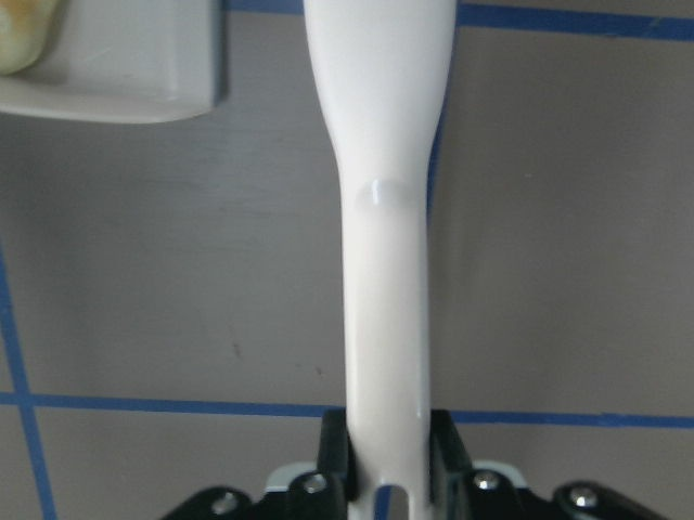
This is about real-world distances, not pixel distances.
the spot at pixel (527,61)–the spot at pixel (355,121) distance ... 15.5 centimeters
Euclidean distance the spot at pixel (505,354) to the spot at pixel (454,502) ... 20.4 centimeters
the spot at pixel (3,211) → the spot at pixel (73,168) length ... 5.1 centimeters
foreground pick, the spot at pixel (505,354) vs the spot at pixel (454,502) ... the spot at pixel (454,502)
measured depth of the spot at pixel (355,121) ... 13.1 centimeters
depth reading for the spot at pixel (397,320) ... 13.1 centimeters
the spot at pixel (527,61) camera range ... 24.5 centimeters
